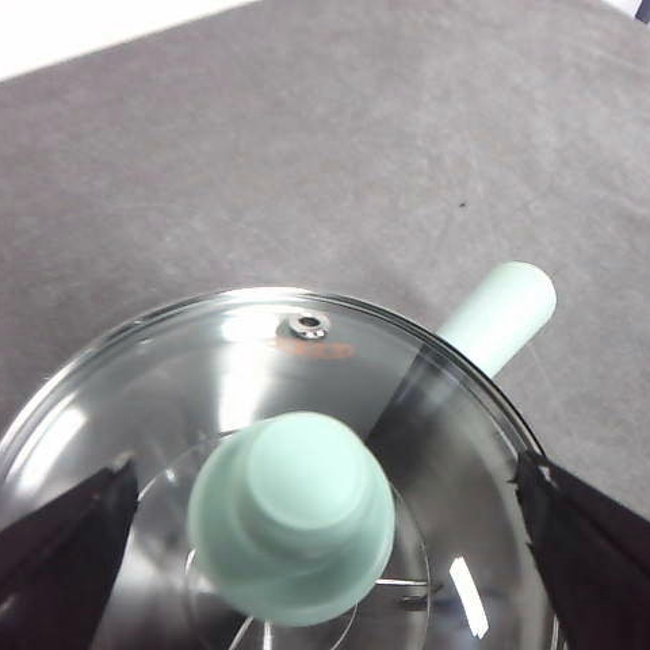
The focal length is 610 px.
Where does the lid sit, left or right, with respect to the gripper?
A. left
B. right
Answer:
A
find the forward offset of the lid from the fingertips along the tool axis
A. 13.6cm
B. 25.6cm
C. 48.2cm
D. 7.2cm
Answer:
D
